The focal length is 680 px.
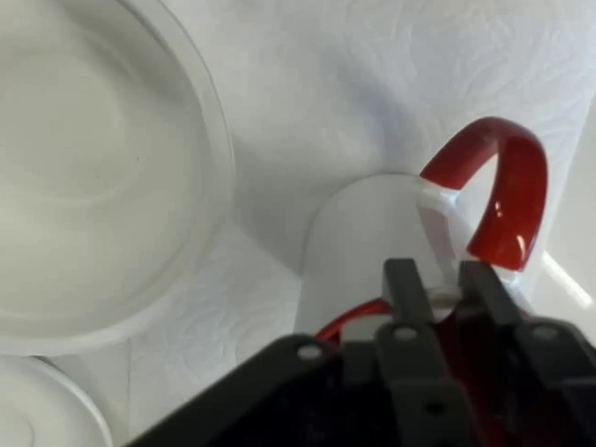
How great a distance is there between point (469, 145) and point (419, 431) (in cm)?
16.3

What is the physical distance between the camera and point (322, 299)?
21.9 cm

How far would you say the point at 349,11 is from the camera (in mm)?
253

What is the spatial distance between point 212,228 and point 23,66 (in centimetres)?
10.3

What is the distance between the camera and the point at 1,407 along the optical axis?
33.0cm

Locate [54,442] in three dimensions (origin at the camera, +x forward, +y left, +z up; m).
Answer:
(0.337, 0.119, -0.108)

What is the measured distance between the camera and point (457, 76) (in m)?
0.263

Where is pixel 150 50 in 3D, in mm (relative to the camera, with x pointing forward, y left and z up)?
(248, 54, 63)

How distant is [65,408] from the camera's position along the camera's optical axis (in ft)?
1.069

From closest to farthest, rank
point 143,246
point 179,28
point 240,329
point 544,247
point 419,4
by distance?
point 179,28
point 419,4
point 143,246
point 544,247
point 240,329

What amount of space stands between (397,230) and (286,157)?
0.068m

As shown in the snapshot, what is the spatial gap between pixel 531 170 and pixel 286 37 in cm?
11.0

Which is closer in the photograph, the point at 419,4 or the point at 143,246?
the point at 419,4

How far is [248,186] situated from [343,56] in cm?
6.7

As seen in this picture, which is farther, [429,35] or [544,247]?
[544,247]

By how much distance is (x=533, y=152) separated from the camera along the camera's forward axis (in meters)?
0.202

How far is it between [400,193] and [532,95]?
6.6 centimetres

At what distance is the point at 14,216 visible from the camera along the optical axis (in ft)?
0.944

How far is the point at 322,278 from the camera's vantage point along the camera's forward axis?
23.3cm

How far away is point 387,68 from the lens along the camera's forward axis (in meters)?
0.262

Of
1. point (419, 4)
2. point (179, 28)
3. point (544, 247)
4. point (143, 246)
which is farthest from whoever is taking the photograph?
point (544, 247)

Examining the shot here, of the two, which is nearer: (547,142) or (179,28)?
(179,28)

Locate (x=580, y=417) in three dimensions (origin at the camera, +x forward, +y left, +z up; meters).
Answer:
(0.097, -0.041, -0.028)
